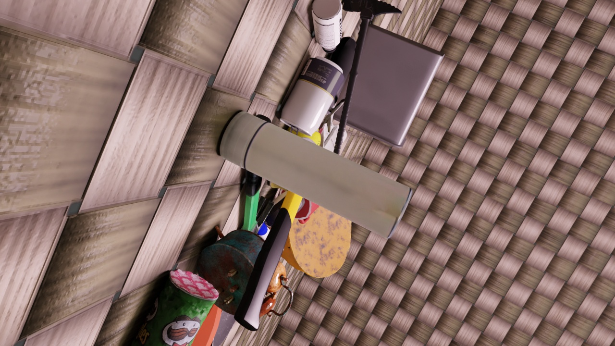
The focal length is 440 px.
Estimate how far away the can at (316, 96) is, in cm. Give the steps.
Opposite edges: (332, 61), (295, 127)
Physical size across the line of sight ≈ 12.1 cm
Apparent size = √((332 - 295)² + (127 - 61)²) = 76 px
Depth = focal length × physical size / apparent size = 440 × 12.1 / 76 = 70.1 cm
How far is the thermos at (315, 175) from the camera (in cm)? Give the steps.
Opposite edges: (225, 129), (403, 215)
Physical size across the line of sight ≈ 23.8 cm
Apparent size = √((403 - 225)² + (215 - 129)²) = 198 px
Depth = focal length × physical size / apparent size = 440 × 23.8 / 198 = 52.9 cm
